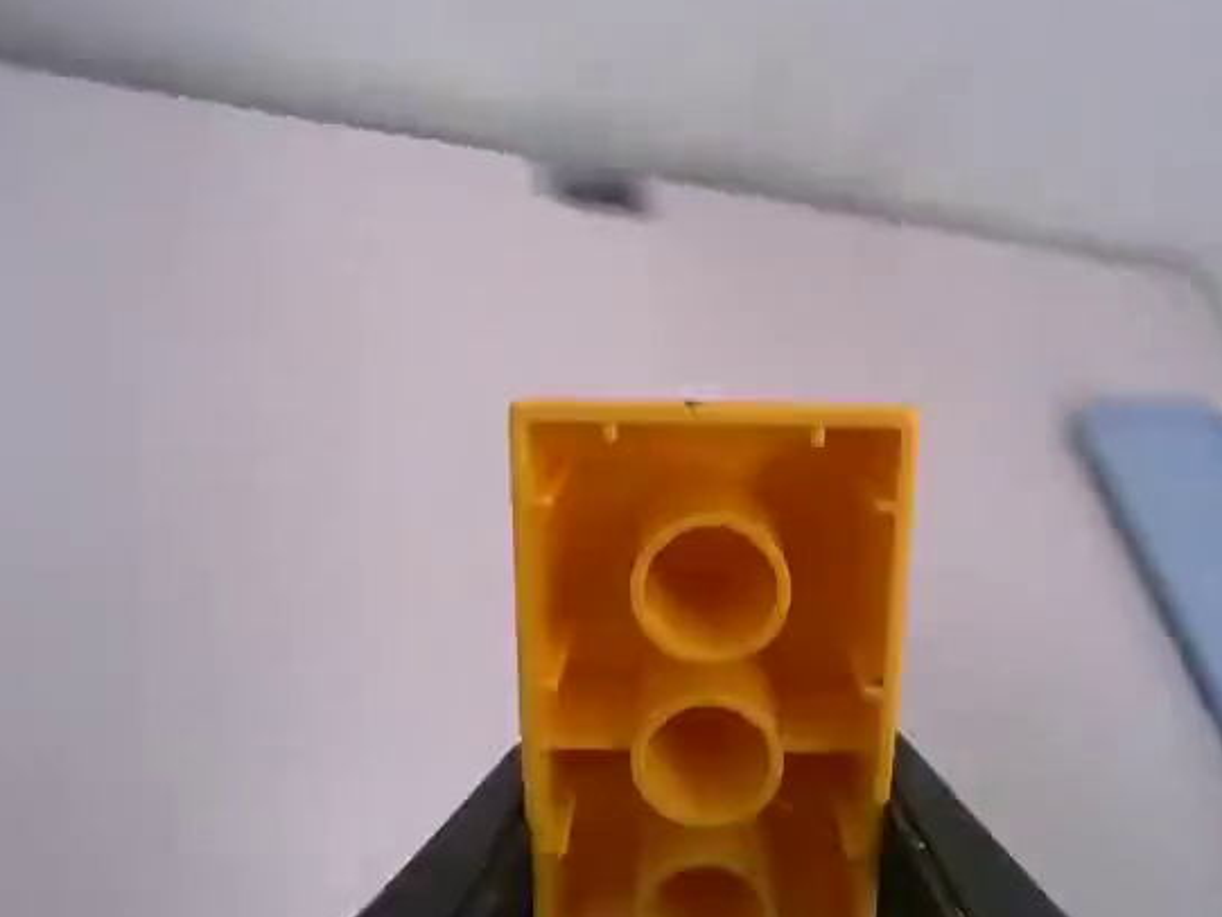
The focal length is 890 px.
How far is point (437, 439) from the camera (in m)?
0.352
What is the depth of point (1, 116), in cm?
31.0
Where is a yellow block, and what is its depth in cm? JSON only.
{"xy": [708, 796], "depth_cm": 7.3}
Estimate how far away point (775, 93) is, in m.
0.493
